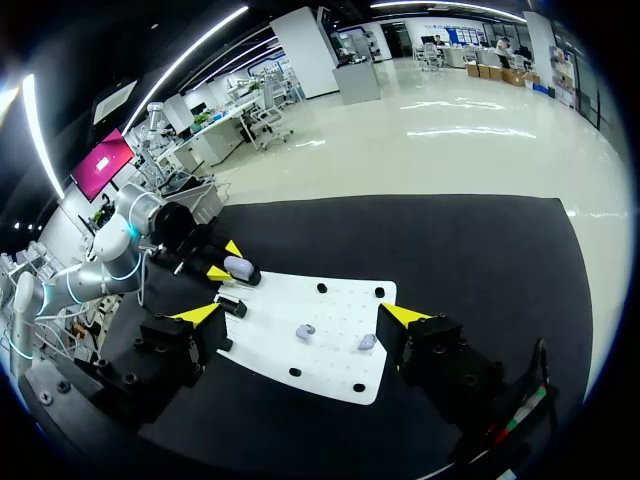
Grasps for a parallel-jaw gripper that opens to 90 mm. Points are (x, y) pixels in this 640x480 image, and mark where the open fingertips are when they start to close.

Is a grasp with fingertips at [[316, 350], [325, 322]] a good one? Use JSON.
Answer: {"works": false, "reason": "misses"}

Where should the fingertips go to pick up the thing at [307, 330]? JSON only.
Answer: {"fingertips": [[295, 326], [318, 339]]}

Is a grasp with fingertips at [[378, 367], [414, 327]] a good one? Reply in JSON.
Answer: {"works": false, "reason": "misses"}

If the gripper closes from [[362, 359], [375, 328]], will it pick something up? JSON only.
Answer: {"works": true}

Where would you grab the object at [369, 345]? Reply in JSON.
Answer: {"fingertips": [[357, 337], [383, 353]]}

